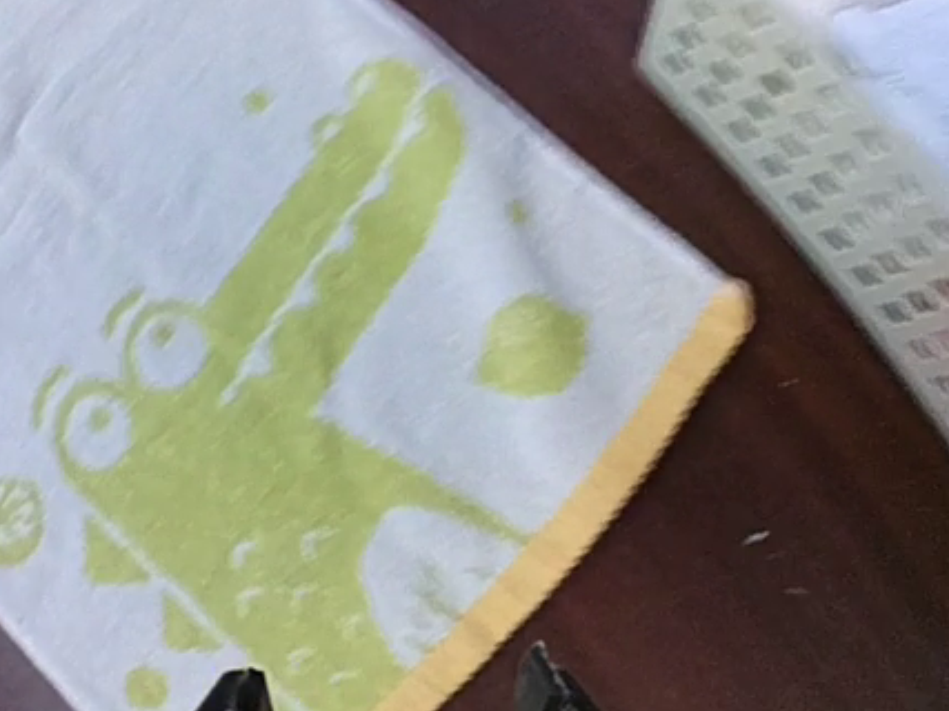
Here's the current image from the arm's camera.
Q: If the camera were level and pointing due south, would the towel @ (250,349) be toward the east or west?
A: east
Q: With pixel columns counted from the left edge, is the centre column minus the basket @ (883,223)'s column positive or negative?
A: negative
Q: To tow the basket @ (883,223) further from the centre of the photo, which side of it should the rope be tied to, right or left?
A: right
